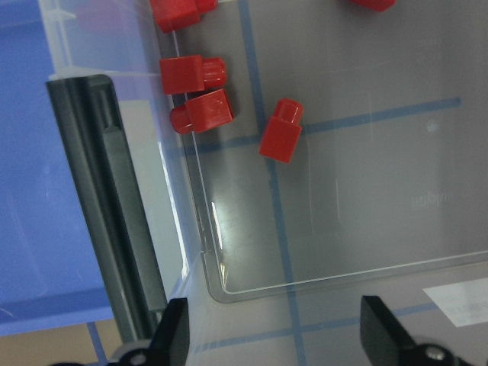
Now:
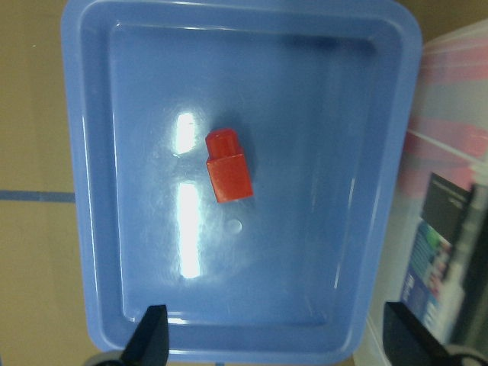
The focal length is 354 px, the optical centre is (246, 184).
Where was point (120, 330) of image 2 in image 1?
out of view
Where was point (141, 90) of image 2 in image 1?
out of view
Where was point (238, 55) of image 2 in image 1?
[5, 48]
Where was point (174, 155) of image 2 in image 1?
out of view
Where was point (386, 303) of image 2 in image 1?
on the gripper
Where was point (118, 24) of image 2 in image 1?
out of view
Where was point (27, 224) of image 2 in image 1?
out of view
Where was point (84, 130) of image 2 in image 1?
out of view
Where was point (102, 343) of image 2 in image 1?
out of view
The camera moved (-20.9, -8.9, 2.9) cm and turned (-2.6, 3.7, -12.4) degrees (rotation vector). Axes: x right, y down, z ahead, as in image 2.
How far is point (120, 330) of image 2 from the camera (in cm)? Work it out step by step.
Same point in image 1: out of view, so can't triangulate
Depth ≈ 34.9 cm
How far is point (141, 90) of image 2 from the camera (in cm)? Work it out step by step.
Same point in image 1: out of view, so can't triangulate
Depth ≈ 29.1 cm
